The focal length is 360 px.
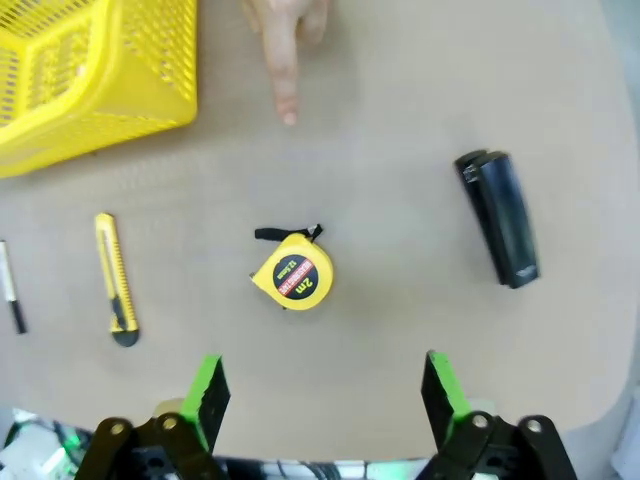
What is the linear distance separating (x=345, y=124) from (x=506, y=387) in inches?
11.69

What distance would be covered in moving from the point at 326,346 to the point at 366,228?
0.114 meters

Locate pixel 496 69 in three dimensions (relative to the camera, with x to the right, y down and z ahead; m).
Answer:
(0.164, -0.168, 0.281)

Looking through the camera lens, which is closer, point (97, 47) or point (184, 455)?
point (184, 455)

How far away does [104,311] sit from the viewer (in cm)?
35.5

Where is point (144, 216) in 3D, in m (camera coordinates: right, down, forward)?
(-0.176, -0.034, 0.335)

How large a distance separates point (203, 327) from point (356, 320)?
0.149 m

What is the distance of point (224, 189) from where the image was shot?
0.322 meters

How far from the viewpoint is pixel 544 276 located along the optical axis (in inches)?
11.72

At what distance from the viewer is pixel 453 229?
304 millimetres

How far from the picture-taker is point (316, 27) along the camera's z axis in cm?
25.4

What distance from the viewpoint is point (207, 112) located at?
31.5cm

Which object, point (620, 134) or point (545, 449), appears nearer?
point (545, 449)

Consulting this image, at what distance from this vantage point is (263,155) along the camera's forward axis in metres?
0.315

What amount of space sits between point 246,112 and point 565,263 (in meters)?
0.333

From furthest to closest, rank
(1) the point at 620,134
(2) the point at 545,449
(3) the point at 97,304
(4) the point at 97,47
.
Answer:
(3) the point at 97,304 → (1) the point at 620,134 → (4) the point at 97,47 → (2) the point at 545,449

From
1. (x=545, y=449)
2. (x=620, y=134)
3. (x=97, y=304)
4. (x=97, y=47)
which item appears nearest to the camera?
(x=545, y=449)

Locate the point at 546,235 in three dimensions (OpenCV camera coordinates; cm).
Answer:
(21.1, -1.4, 29.4)

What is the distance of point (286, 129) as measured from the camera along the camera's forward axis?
0.309m

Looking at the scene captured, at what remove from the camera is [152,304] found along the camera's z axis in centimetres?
34.5

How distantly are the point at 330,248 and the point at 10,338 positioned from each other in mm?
494

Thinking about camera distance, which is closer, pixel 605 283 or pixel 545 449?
pixel 545 449

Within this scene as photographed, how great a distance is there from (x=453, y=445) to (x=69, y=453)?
819 mm
